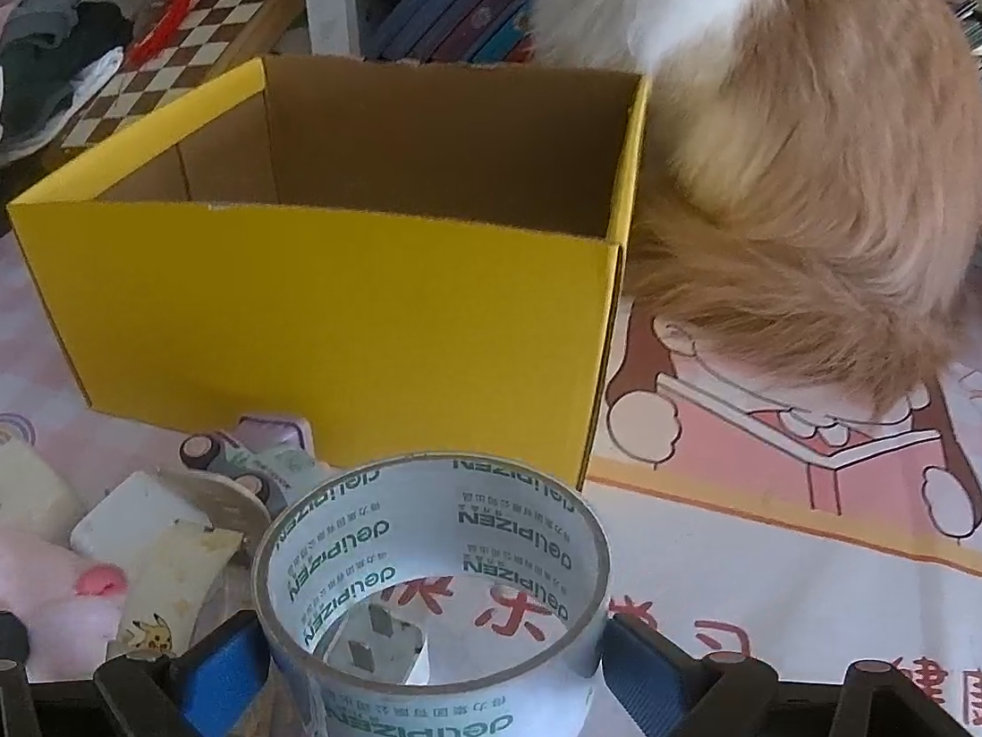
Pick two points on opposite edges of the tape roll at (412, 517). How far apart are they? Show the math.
Real span ≈ 6.2 cm
Edge pixels: (263, 629), (603, 629)
Span in the image = 603 − 263 = 340 px
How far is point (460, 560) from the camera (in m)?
0.18
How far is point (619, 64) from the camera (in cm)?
30.2
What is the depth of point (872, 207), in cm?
25.6
